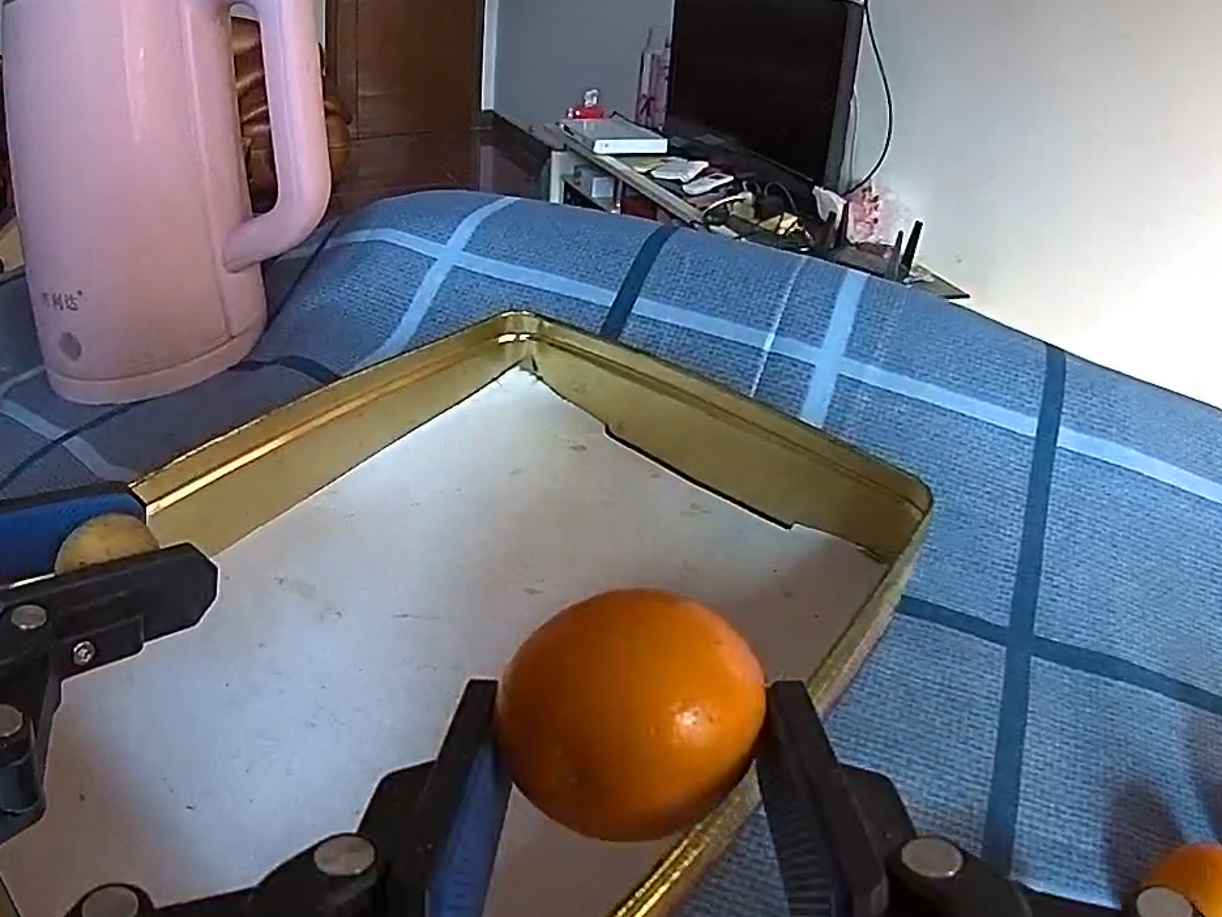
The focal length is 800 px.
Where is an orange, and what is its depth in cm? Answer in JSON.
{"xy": [631, 707], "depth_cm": 9.6}
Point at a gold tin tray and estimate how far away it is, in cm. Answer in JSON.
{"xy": [776, 465], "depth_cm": 29.4}
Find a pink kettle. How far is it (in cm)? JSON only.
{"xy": [145, 242], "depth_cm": 31.8}
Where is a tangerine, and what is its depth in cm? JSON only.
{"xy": [1204, 873], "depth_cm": 15.9}
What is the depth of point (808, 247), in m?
1.541
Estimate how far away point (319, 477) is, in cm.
29.1
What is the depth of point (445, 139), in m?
3.987
